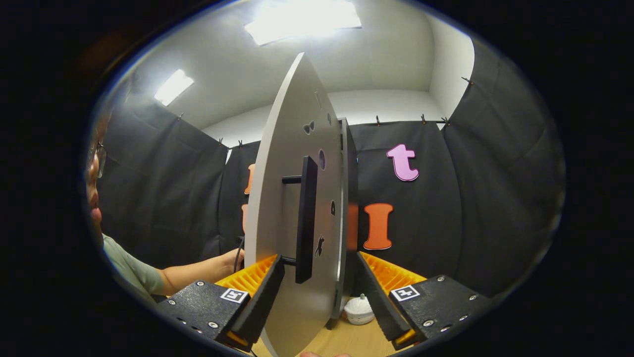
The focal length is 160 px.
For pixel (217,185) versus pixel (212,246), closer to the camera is pixel (212,246).
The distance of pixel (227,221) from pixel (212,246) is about 202mm.
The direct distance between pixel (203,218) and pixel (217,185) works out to 240mm.
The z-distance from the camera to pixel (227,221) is 744mm.
